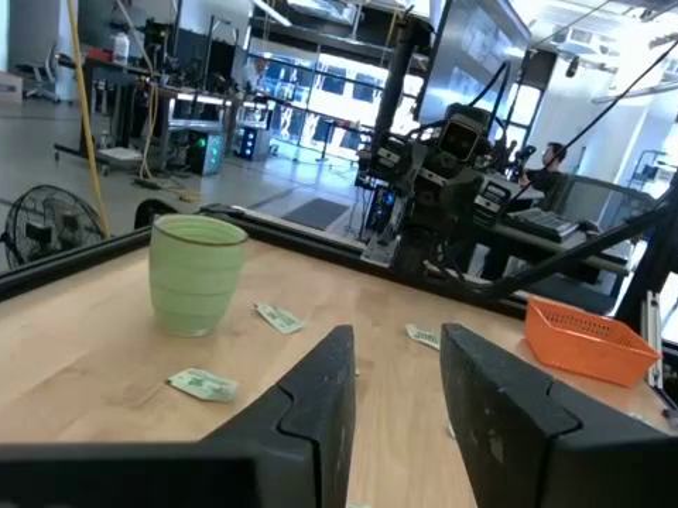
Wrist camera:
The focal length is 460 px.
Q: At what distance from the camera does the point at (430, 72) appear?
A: 44.1in
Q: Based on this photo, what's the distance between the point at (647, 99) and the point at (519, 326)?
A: 190.5in
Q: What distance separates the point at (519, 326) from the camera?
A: 27.6in
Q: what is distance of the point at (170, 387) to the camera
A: 14.7in
